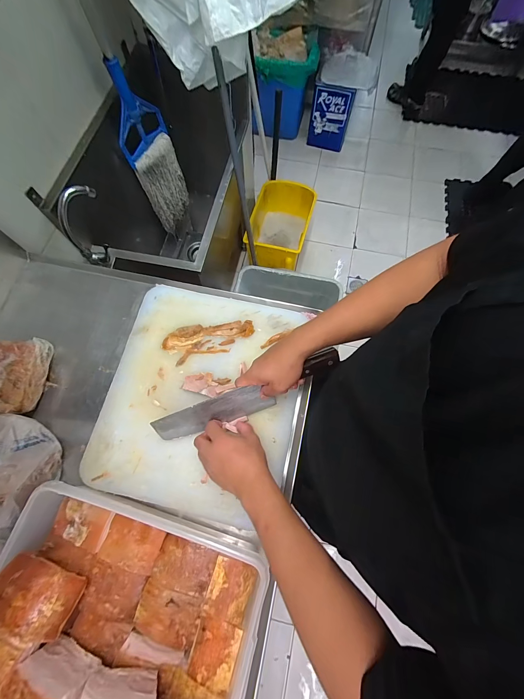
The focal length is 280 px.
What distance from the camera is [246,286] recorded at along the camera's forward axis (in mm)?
1083

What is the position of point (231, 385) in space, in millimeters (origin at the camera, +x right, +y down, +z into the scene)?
(-56, 66, 521)

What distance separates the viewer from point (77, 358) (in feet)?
1.888

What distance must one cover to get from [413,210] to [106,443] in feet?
6.250

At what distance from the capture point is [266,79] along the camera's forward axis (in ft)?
4.953

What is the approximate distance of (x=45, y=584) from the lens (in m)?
0.368

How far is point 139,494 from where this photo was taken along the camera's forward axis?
1.539ft

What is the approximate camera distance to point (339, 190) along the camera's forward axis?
1.703 m

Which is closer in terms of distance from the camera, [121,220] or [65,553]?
[65,553]

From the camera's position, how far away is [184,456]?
483 mm

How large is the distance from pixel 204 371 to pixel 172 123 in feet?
3.451

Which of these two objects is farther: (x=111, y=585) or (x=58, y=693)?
(x=111, y=585)

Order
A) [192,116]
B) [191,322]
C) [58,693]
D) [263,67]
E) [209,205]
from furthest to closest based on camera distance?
[263,67]
[209,205]
[192,116]
[191,322]
[58,693]

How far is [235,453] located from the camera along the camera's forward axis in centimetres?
40.6

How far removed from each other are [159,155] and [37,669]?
3.859 feet

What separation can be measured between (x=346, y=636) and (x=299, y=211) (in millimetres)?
1506

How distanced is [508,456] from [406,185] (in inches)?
80.48

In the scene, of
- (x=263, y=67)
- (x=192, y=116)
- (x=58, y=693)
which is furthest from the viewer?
(x=263, y=67)

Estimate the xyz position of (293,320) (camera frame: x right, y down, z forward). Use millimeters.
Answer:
(63, -57, 555)

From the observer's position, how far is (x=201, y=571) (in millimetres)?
406

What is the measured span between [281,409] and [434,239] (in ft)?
5.204

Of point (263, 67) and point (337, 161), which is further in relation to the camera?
point (337, 161)

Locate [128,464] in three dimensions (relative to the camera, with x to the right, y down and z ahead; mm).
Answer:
(-230, 198, 483)
